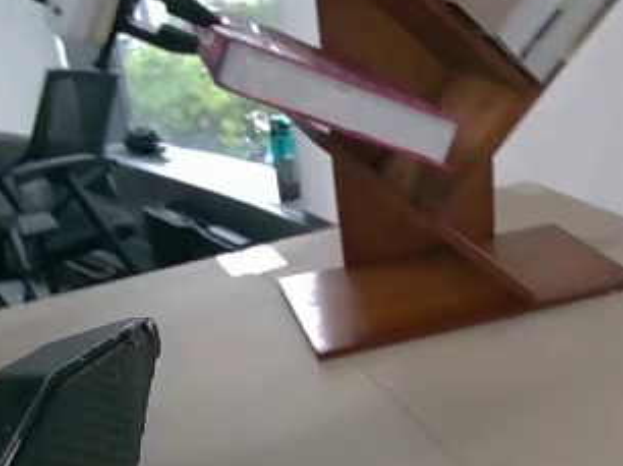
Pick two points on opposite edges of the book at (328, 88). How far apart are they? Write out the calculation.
True size ~ 19.2 cm
Opposite edges: (200, 42), (455, 135)
Size in the image = sqrt((455 - 200)**2 + (135 - 42)**2) = 271 px
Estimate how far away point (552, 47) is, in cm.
56.4
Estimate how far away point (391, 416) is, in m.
0.518
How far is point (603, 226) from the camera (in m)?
0.793
